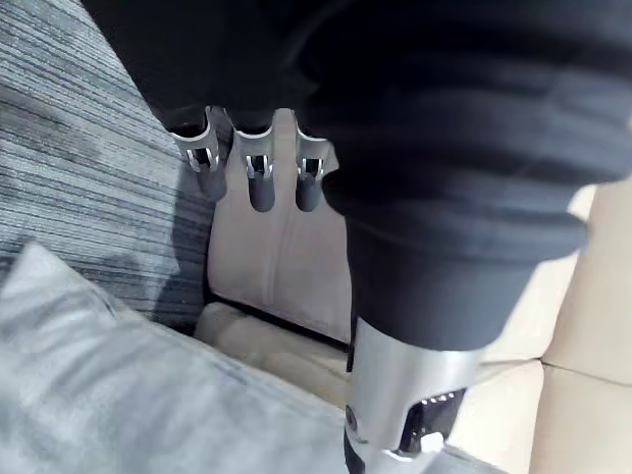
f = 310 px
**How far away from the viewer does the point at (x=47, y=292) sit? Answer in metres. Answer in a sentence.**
The camera sees the point at (x=47, y=292) at a depth of 0.272 metres.

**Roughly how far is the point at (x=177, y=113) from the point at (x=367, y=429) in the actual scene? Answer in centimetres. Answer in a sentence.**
The direct distance between the point at (x=177, y=113) and the point at (x=367, y=429) works out to 10.5 centimetres.

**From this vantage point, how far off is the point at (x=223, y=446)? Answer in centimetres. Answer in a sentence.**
From where the picture was taken, the point at (x=223, y=446) is about 18.9 centimetres away.

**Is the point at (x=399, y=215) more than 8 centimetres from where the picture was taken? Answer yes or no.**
no

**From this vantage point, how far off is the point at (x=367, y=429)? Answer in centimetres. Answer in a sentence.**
The range from the camera to the point at (x=367, y=429) is 7.6 centimetres.

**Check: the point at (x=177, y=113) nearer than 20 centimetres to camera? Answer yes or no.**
yes

